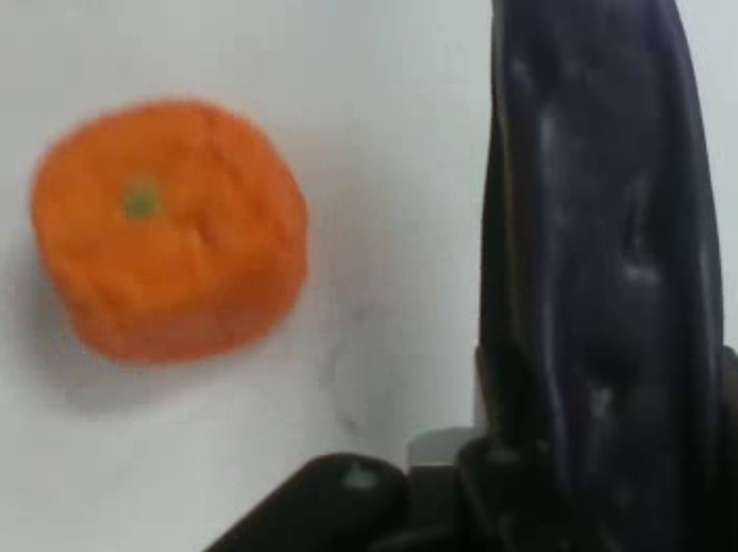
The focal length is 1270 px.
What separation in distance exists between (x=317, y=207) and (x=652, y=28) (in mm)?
164

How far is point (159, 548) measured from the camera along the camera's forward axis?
30.9 cm

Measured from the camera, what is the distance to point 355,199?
315mm

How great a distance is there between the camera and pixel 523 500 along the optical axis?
0.407 ft

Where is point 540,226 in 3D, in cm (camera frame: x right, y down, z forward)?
(2.1, -0.6, 15.7)

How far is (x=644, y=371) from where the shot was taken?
15.5 cm

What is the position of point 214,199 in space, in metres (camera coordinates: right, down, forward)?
(-0.032, -0.016, 0.266)

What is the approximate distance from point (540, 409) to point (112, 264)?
0.135m

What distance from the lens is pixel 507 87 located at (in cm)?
16.1

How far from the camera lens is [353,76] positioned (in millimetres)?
319

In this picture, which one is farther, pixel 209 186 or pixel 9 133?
pixel 9 133

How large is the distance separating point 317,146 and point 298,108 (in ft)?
0.036

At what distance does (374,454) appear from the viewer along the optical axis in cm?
30.9

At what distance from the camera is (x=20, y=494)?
31.0 centimetres

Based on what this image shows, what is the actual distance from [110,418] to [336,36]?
109 millimetres

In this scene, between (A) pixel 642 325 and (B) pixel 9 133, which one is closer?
(A) pixel 642 325

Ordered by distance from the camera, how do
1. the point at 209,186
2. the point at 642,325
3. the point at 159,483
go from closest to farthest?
the point at 642,325, the point at 209,186, the point at 159,483

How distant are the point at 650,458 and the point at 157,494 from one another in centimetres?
17.9

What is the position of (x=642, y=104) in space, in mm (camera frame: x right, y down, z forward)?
(34, -22, 158)

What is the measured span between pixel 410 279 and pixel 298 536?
19.2 centimetres

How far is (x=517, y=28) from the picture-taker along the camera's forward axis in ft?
0.526

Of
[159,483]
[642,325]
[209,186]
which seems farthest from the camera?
[159,483]
